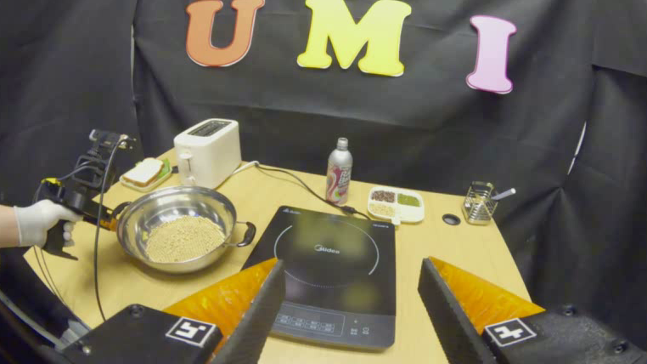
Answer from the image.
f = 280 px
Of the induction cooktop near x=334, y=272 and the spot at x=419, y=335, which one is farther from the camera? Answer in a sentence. It would be the induction cooktop near x=334, y=272.
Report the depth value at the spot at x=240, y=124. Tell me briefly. Somewhere near 38.0 in.
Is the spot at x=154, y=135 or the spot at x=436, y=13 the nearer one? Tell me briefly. The spot at x=436, y=13, by the look of it.
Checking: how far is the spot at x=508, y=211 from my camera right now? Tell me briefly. About 34.2 in.
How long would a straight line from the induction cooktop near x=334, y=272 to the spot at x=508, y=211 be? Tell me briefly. Somewhere around 31.5 in.
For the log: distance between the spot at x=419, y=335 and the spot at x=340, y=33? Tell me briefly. 36.5 in or so.
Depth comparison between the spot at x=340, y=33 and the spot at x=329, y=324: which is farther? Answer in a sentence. I'd go with the spot at x=340, y=33.
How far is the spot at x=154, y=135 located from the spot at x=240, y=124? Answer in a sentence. That's roughly 19.0 in.
